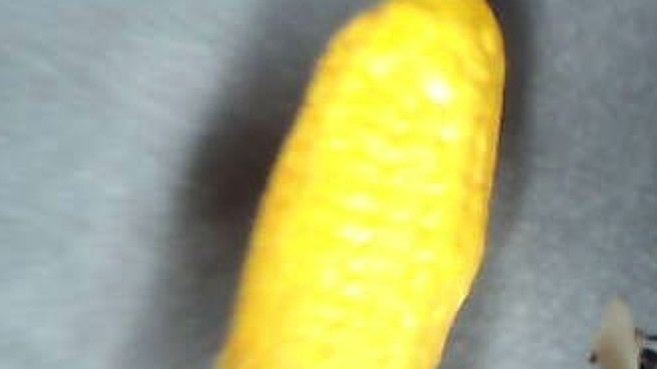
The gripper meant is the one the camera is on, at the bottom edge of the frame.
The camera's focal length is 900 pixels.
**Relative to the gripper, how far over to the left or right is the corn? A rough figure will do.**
right by 0.01 m

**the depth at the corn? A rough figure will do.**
about 0.14 m

